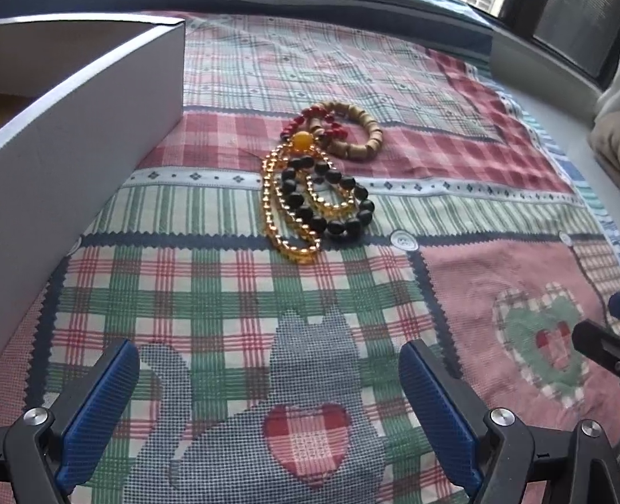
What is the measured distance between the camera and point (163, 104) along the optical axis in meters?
0.26

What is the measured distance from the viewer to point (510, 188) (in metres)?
0.36

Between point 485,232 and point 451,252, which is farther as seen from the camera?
point 485,232

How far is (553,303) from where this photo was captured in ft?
0.87

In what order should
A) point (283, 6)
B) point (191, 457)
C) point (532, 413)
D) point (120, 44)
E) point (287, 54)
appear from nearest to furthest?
point (191, 457), point (532, 413), point (120, 44), point (287, 54), point (283, 6)

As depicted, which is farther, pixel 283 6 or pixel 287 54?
pixel 283 6

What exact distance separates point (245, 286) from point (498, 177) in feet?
1.04

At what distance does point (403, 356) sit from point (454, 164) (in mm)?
304

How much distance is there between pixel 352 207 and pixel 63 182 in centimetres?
20.1

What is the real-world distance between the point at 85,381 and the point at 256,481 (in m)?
0.10

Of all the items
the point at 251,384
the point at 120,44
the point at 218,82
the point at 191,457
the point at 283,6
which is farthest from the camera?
the point at 283,6

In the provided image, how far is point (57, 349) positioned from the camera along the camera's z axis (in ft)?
0.50

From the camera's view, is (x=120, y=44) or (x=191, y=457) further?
(x=120, y=44)

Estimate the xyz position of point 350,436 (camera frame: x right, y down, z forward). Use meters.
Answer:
(0.024, 0.097, 0.169)

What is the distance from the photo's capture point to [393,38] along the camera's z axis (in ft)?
1.87

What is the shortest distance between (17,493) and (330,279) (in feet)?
0.68

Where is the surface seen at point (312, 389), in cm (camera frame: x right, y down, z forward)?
(0.3, 7.4, 18.2)

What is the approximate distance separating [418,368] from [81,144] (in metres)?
0.21

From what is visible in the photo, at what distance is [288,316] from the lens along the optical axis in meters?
0.21

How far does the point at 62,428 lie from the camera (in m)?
0.06

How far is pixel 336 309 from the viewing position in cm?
21.8

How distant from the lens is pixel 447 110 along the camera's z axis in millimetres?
436

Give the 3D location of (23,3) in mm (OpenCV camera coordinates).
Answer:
(-501, -460, 355)
